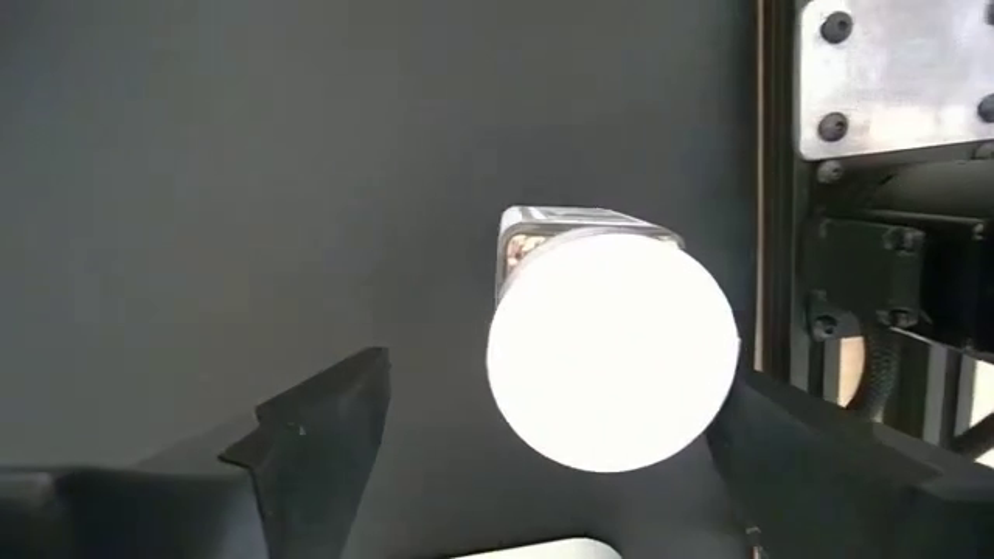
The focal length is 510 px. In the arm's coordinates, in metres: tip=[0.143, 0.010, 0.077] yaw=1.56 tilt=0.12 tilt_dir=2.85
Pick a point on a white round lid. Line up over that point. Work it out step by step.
White round lid: pixel (611, 350)
Where the gripper would land: (547, 367)
Error right in the picture ≈ 0.007 m
Error up in the picture ≈ 0.013 m
Picture right, in the arm's axes = (cos(yaw), sin(yaw)) = (cos(1.56), sin(1.56)) = (0.011, 1.000)
Picture up, in the arm's axes = (-sin(yaw), cos(yaw)) = (-1.000, 0.011)
Move = error right × picture right + error up × picture up = 0.007 × (0.011, 1.000) + 0.013 × (-1.000, 0.011) = (-0.013, 0.007) m
Goal = tip + move = (0.143, 0.010) + (-0.013, 0.007) = (0.130, 0.017) m
Distance to move = √((-0.013)² + 0.007²) = 0.015 m
Already lined up (within 0.02 m)? 0.015 < 0.02, so yes
